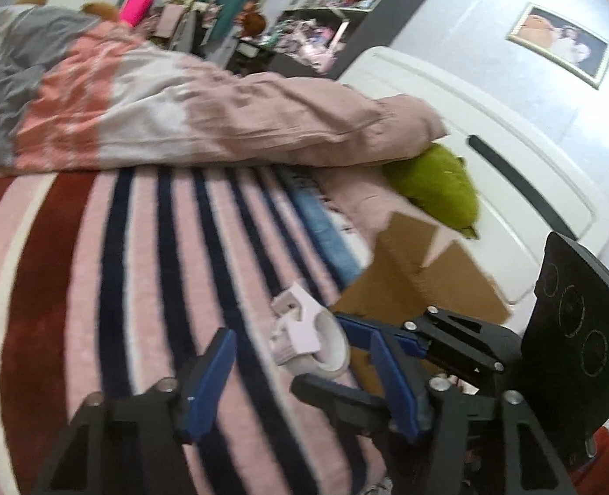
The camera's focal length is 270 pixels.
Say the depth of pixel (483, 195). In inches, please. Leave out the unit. 29.2
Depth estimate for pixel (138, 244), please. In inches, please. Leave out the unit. 11.1
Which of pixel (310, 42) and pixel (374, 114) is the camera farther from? pixel (310, 42)
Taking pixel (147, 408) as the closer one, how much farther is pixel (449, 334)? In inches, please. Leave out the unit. 3.6
